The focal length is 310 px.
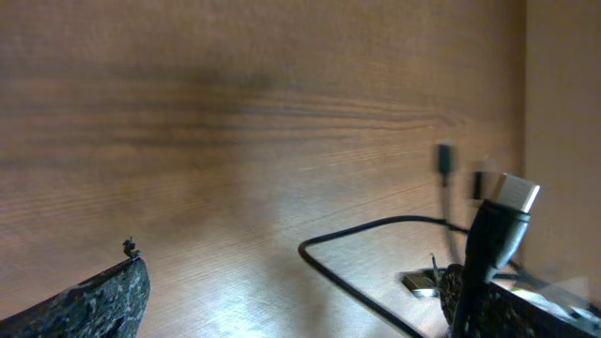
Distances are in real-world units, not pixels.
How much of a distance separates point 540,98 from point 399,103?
1.855 feet

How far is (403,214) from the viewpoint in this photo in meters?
0.362

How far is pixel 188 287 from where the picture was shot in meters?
0.190

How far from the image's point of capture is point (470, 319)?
0.271 feet

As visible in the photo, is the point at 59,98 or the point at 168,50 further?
the point at 168,50

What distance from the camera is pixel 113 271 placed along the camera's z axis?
8.1 centimetres

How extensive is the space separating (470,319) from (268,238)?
0.540 feet

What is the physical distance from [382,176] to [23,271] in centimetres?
28.9

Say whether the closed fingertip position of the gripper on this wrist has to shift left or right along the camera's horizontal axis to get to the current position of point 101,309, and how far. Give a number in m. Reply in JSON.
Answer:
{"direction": "left", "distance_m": 0.046}

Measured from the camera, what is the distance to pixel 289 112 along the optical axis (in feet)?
0.780

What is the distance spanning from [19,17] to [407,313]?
17.17 inches

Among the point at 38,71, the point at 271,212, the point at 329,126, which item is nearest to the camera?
the point at 38,71

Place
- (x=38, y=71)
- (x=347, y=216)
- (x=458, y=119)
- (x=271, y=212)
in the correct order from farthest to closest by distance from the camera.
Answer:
(x=458, y=119) → (x=347, y=216) → (x=271, y=212) → (x=38, y=71)

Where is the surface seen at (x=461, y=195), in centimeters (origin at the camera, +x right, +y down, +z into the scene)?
(25.3, 4.1, 47.9)

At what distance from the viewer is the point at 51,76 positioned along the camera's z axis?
0.462ft

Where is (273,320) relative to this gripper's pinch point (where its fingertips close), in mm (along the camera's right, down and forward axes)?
(-21, 85, 143)

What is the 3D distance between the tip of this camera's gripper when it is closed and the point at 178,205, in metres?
0.116

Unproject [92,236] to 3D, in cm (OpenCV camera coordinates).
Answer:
(-10.7, 3.4, 15.5)

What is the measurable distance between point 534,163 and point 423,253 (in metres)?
0.512

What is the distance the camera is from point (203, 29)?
0.188 meters

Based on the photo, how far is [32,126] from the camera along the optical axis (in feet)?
0.451

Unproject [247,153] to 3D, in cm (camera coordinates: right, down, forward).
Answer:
(-3.8, -1.1, 21.4)

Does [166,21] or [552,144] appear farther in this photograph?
[552,144]

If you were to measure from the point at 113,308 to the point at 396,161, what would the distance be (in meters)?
0.315

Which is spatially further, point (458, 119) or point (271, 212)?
point (458, 119)

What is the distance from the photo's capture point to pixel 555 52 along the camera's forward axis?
665 mm

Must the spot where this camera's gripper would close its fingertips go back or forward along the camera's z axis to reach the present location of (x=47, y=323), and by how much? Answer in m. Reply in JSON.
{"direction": "back", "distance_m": 0.037}
